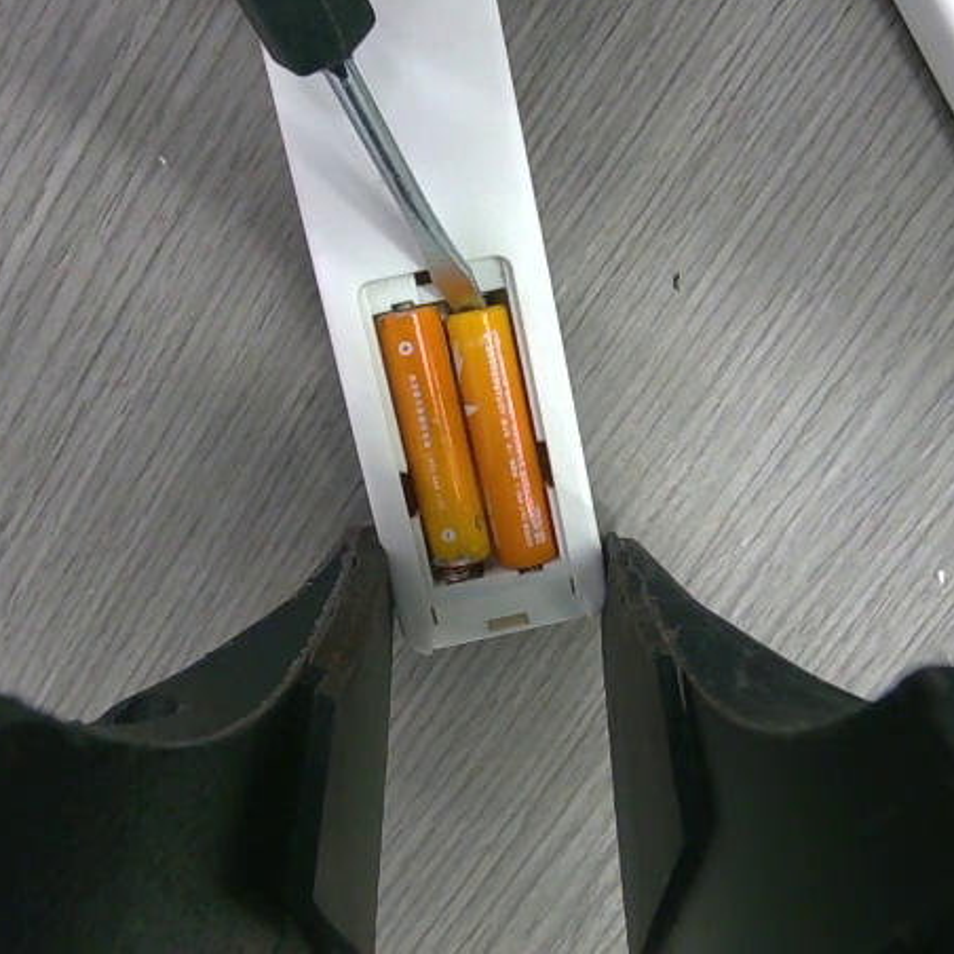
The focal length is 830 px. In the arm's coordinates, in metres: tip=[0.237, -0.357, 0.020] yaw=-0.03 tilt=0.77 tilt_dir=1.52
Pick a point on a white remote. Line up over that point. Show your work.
White remote: pixel (412, 110)
Where the gripper would land: (500, 553)
Error right in the image: about -0.014 m
Error up in the image: about 0.072 m
Image right, in the arm's axes = (cos(yaw), sin(yaw)) = (cos(-0.03), sin(-0.03)) = (1.000, -0.030)
Image up, in the arm's axes = (-sin(yaw), cos(yaw)) = (0.030, 1.000)
Move = error right * image right + error up * image up = -0.014 * (1.000, -0.030) + 0.072 * (0.030, 1.000) = (-0.012, 0.072) m
New position = tip + move = (0.237, -0.357) + (-0.012, 0.072) = (0.225, -0.285) m
Distance to move = sqrt((-0.012)^2 + 0.072^2) = 0.073 m
Already lined up (within 0.02 m)? 0.073 >= 0.02, so no
